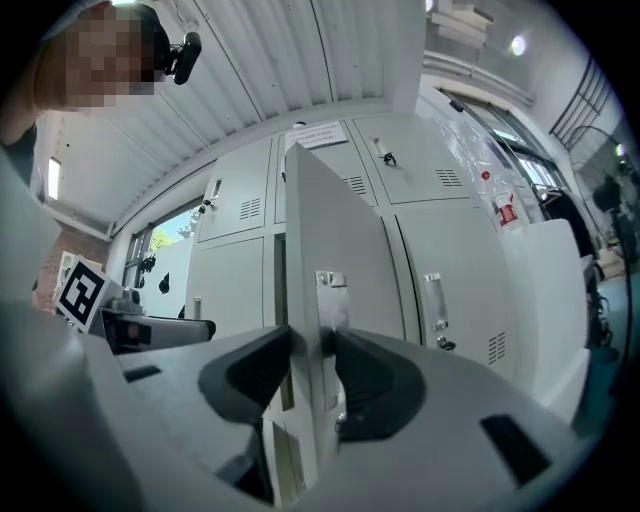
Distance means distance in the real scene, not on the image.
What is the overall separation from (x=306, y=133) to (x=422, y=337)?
703 millimetres

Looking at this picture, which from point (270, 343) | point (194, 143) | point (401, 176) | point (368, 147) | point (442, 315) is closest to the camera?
point (270, 343)

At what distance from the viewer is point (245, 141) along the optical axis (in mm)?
1231

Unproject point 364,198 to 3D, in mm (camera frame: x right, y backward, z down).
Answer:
(129, -349, -139)

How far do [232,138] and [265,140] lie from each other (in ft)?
4.017

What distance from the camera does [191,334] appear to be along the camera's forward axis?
121 millimetres

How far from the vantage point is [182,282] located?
4.458 feet

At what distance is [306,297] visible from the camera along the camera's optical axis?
107 mm

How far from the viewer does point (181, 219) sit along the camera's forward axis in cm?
174.0

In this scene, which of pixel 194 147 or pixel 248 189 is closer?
pixel 248 189

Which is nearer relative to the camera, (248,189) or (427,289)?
(427,289)

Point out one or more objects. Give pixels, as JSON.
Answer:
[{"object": "door", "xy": [334, 230]}]

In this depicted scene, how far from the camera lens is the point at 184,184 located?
4.634 ft

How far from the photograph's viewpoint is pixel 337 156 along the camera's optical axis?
40.9 centimetres

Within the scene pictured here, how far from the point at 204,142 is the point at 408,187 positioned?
2.042 m

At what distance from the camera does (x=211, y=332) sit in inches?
5.42

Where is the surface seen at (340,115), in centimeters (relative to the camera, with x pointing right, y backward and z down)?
(25.8, -108.0, -127.4)

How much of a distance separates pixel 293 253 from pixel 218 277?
1.192ft
